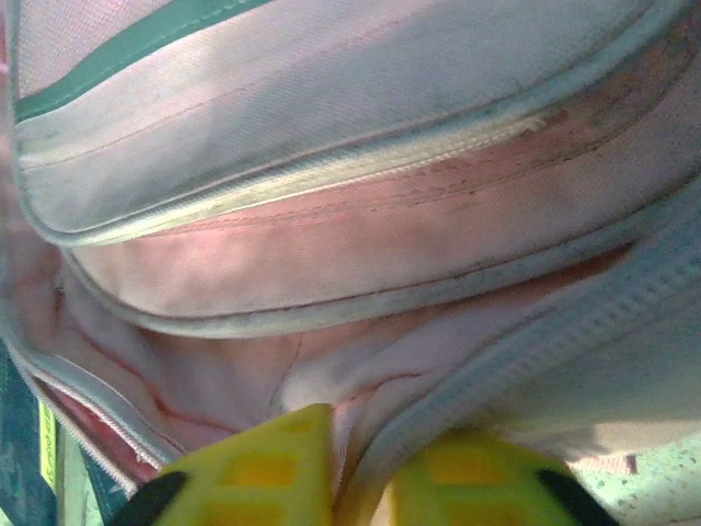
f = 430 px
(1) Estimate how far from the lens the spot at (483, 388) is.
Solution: 6.9 centimeters.
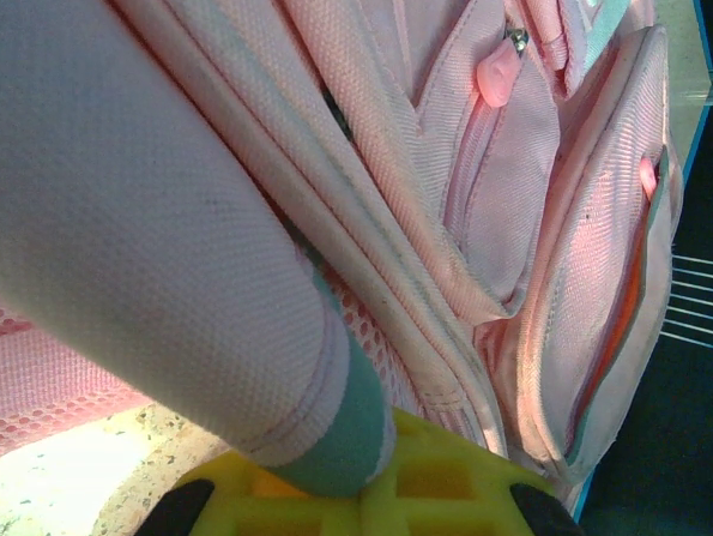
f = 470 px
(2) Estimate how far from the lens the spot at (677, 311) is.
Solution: 64.7 centimeters.
